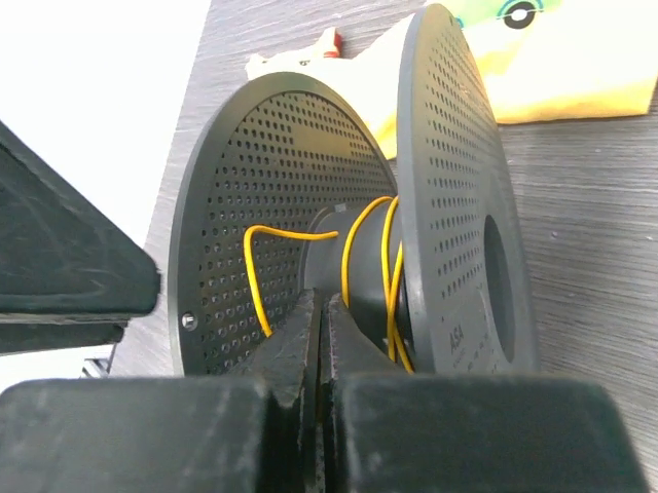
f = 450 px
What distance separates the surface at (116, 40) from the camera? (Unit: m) Around 0.619 m.
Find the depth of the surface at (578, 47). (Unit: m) Around 0.234 m.
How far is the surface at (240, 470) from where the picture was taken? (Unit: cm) Around 3.2 cm.
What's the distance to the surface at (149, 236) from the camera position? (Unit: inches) Around 23.8 in.
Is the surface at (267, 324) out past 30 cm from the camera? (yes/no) No.
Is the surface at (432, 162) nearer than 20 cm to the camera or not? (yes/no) Yes.
